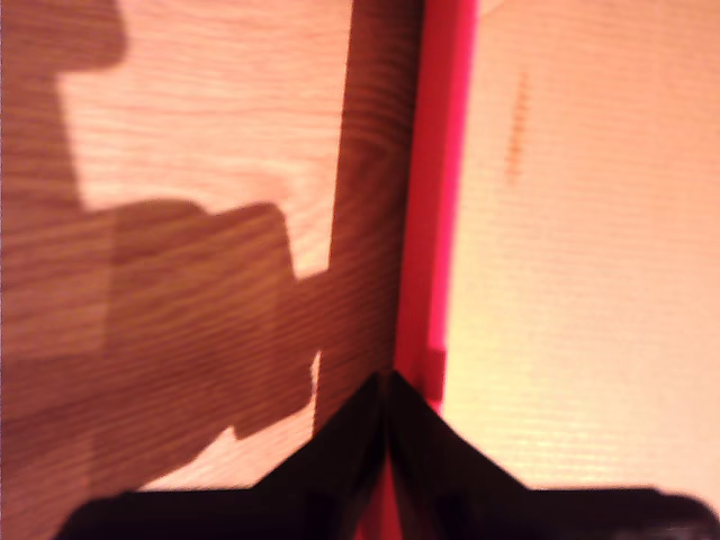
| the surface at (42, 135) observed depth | 0.124m |
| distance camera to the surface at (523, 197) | 0.205m |
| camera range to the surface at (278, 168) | 0.158m |
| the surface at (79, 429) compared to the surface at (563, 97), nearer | the surface at (79, 429) |
